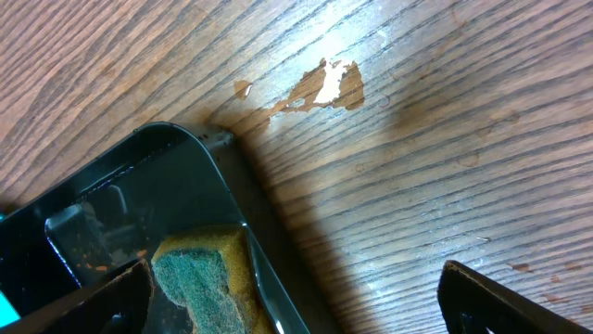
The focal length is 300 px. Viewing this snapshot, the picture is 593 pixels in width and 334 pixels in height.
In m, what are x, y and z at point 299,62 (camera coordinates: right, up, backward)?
(0.003, 0.051, -0.149)

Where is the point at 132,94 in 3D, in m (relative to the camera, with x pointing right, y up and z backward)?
(-0.095, 0.042, -0.177)

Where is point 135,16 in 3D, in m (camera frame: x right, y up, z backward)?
(-0.087, 0.082, -0.163)

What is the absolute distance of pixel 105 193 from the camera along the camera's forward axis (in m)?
0.197

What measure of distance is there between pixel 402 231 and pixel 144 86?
6.58 inches

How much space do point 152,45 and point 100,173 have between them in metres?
0.076

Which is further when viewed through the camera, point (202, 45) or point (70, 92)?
point (70, 92)

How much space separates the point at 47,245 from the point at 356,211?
0.223m

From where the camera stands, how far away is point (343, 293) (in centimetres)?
18.1

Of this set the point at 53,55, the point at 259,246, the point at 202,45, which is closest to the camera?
the point at 259,246

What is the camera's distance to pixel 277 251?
15.0 cm

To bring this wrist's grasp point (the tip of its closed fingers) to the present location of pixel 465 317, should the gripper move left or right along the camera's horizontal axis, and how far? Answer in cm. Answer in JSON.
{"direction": "right", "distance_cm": 4.7}

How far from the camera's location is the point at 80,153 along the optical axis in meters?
0.200

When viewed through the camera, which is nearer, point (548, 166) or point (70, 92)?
point (548, 166)

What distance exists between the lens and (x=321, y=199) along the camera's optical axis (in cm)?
16.7

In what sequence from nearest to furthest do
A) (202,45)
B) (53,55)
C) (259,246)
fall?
1. (259,246)
2. (202,45)
3. (53,55)

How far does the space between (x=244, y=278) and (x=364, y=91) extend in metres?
0.122

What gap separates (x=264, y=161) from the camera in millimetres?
169

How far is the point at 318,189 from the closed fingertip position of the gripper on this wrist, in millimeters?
75

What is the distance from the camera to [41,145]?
20.6 centimetres

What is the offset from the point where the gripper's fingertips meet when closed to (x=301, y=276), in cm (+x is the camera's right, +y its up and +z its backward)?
(0.5, -2.7, -7.2)

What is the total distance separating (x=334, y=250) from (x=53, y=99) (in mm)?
202

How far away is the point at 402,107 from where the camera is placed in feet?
0.470

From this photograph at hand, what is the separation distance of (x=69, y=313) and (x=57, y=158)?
0.188m

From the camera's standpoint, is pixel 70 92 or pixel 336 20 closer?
pixel 336 20

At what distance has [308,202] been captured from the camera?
169 mm

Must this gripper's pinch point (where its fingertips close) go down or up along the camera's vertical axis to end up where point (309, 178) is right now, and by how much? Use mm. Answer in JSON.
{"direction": "up", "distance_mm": 28}
